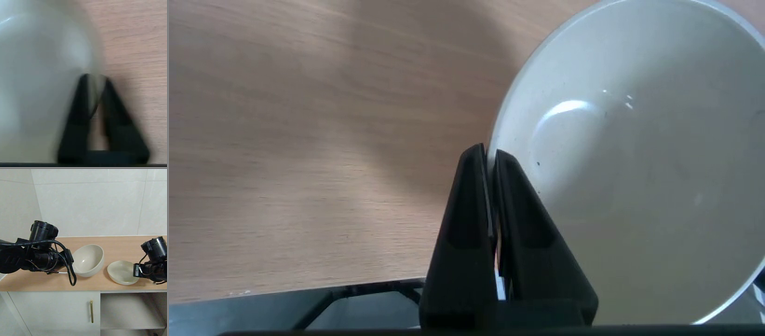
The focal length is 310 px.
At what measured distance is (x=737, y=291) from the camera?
125mm

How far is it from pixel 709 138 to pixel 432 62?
0.147 m

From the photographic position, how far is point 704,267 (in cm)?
13.6

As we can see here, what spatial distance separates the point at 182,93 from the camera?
0.367 feet

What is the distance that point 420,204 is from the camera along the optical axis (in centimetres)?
15.3

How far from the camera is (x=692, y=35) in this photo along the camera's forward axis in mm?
126

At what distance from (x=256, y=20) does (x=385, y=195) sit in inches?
3.68

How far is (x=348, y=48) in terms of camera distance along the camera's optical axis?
0.485 feet

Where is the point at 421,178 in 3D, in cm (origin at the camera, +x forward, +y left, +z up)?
(15.6, 2.4, -0.4)

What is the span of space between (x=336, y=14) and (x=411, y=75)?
0.150ft

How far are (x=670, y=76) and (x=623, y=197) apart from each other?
0.063 m

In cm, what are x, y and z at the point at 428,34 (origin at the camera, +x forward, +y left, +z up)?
(17.4, 2.2, 7.8)

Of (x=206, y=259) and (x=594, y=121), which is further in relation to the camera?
(x=594, y=121)

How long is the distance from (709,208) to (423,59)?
0.540ft

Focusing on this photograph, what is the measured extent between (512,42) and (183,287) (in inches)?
8.33

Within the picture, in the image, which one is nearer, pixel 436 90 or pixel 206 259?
pixel 206 259

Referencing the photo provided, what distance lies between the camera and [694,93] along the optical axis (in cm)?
14.2

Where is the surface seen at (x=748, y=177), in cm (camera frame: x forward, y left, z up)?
(13.7, -12.8, -0.3)

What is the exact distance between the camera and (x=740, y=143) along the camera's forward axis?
0.138 meters

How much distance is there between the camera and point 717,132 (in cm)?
14.3
